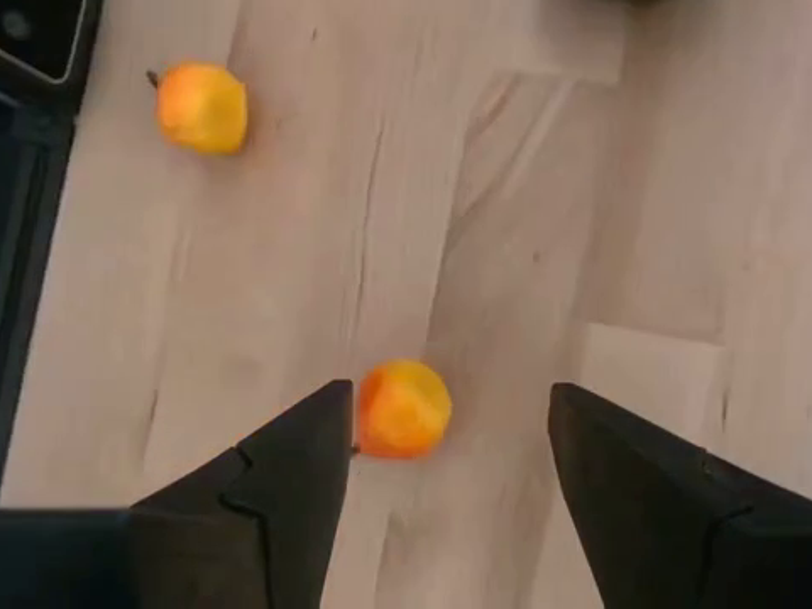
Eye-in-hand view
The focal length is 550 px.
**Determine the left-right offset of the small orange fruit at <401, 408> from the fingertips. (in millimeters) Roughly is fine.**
13 mm to the left

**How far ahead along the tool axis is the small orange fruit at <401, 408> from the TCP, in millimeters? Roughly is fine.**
40 mm

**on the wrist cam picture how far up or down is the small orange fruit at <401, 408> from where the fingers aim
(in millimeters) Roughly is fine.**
26 mm down

